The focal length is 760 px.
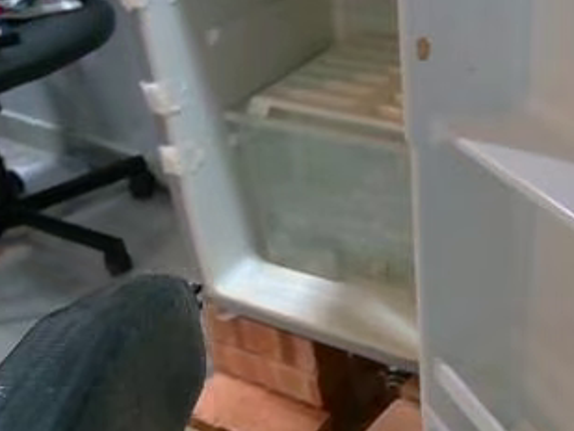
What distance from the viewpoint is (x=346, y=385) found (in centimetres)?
106.1

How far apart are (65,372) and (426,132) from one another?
1.575 ft

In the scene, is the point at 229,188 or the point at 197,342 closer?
the point at 197,342

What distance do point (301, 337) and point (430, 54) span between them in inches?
22.15

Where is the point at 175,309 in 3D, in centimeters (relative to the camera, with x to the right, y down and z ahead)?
(-1.3, 1.1, 9.3)

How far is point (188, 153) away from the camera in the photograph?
93.9cm

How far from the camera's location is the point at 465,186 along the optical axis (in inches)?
21.09

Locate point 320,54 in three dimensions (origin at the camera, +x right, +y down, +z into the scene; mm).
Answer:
(47, -215, 1040)

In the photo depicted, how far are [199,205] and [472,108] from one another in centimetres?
51.2

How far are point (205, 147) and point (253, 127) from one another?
6.4 centimetres

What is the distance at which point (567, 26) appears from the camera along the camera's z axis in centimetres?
45.1

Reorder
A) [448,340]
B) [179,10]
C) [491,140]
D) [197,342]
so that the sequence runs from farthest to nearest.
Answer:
[179,10] > [448,340] > [491,140] > [197,342]

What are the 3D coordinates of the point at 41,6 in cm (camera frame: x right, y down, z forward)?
(-39.8, -34.2, 134.3)

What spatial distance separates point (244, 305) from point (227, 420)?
6.89 inches

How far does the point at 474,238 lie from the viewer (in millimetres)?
558

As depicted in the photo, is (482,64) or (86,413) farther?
(482,64)

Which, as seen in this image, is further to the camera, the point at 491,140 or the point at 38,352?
the point at 491,140

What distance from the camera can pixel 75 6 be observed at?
136.6 centimetres

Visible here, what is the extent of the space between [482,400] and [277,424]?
48.0 centimetres

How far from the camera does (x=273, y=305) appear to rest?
99.0 cm

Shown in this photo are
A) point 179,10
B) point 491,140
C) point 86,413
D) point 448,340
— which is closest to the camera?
point 86,413

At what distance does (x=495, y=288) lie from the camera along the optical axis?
57.3 centimetres

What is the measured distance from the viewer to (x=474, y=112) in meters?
0.523
